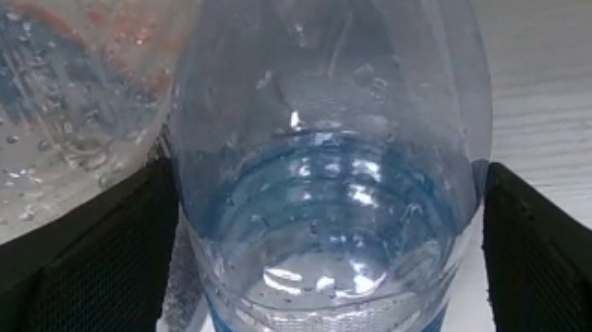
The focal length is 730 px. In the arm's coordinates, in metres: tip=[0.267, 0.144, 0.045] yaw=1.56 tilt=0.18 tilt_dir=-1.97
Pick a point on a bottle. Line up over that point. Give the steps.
Bottle: at (329, 130)
Where the gripper would land: (329, 180)
Error right in the image ~ 0.001 m
Error up in the image ~ 0.019 m
Image right, in the arm's axes = (cos(yaw), sin(yaw)) = (cos(1.56), sin(1.56)) = (0.011, 1.000)
Image up, in the arm's axes = (-sin(yaw), cos(yaw)) = (-1.000, 0.011)
Move = error right * image right + error up * image up = 0.001 * (0.011, 1.000) + 0.019 * (-1.000, 0.011) = (-0.019, 0.001) m
Target = tip + move = (0.267, 0.144) + (-0.019, 0.001) = (0.248, 0.145) m
Length of the move = sqrt((-0.019)**2 + 0.001**2) = 0.019 m
Lined up before moving (within 0.02 m)? 0.019 < 0.02, so yes
